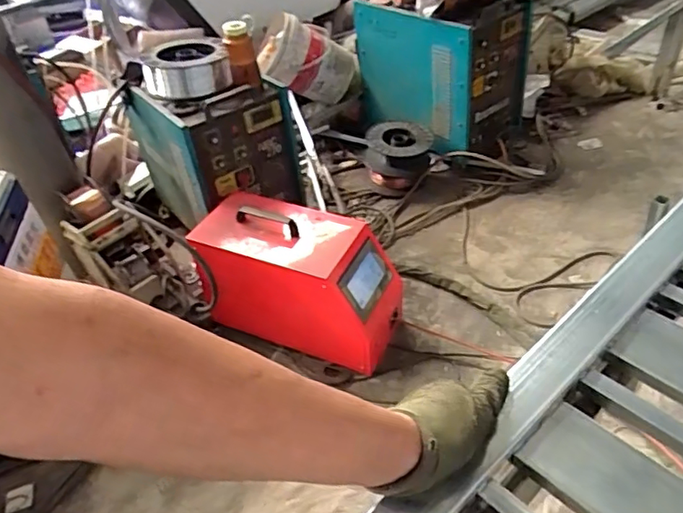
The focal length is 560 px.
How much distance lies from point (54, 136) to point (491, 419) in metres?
1.69

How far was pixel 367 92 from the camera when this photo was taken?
2611 mm

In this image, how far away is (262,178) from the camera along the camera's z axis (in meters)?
1.86

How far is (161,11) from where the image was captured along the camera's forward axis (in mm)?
2540

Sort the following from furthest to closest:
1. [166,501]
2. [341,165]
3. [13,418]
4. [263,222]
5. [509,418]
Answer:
[341,165]
[263,222]
[166,501]
[509,418]
[13,418]

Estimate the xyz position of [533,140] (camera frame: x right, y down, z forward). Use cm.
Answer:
(85.4, -51.6, 250.7)

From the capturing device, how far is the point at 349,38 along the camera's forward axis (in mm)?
2766

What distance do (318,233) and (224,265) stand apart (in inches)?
10.95

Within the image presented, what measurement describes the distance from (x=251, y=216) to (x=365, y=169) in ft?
2.84

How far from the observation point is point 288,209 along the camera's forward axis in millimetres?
1643

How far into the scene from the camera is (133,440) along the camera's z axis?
334mm

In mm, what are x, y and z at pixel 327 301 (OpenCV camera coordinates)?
(-38, 122, 1517)

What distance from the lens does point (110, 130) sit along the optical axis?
2.36m

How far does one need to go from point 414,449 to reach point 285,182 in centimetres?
153.3

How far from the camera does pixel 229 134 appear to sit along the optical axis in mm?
1678

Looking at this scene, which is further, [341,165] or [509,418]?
[341,165]

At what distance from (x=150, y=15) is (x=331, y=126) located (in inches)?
38.23

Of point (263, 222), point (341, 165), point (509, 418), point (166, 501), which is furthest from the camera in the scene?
point (341, 165)

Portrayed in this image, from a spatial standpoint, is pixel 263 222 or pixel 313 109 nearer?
pixel 263 222

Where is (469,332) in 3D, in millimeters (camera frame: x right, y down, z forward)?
(392, 231, 1721)

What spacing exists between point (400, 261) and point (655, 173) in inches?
45.18

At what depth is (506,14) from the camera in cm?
207.7

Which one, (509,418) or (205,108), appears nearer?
(509,418)
